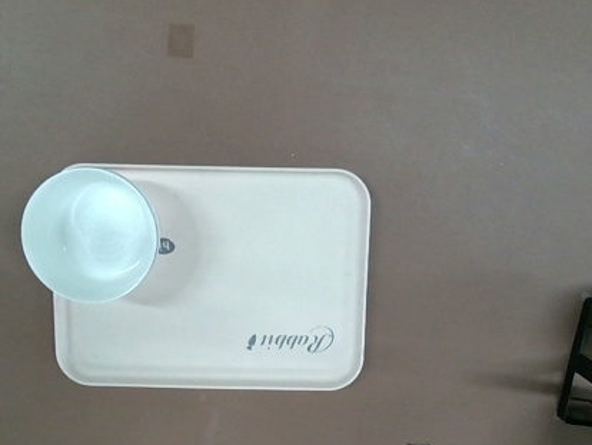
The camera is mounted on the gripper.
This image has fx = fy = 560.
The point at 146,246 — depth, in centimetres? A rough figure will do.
about 51 centimetres

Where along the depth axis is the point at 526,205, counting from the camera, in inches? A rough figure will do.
about 22 inches

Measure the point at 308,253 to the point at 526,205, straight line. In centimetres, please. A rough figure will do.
about 22 centimetres

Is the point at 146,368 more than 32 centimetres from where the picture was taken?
yes

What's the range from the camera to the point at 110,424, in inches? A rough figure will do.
about 22 inches

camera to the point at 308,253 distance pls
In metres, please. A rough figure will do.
about 0.54 metres

